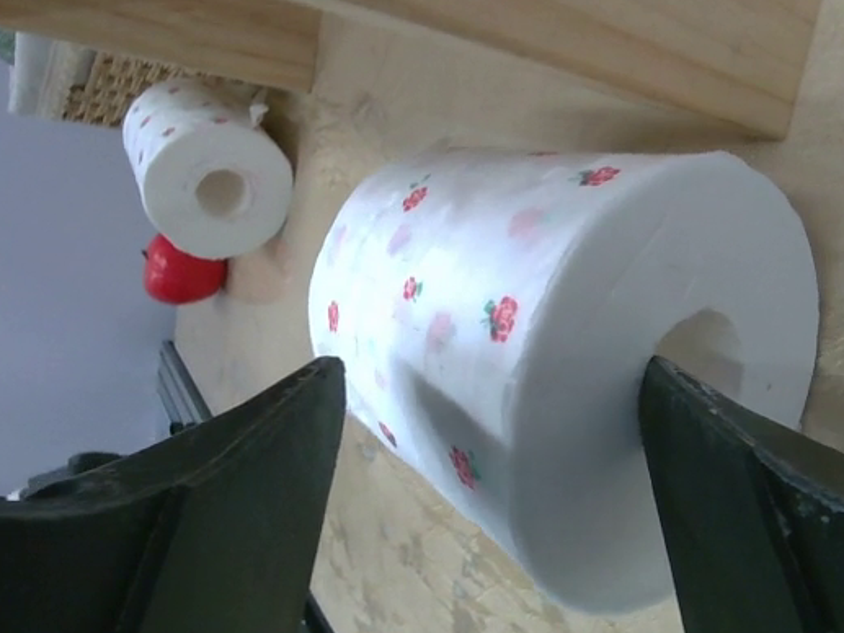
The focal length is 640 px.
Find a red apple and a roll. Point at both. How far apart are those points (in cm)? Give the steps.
Red apple: at (178, 278), depth ≈ 61.7 cm
Roll: at (498, 294), depth ≈ 12.8 cm
Difference across the image ≈ 30.6 cm
Depth difference = 61.7 - 12.8 = 48.9 cm
Total distance = √(difference across the image² + depth difference²) = √(30.6² + 48.9²) = 57.7 cm
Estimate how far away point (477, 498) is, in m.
0.14
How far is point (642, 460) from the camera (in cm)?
14.4
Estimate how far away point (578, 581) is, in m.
0.14
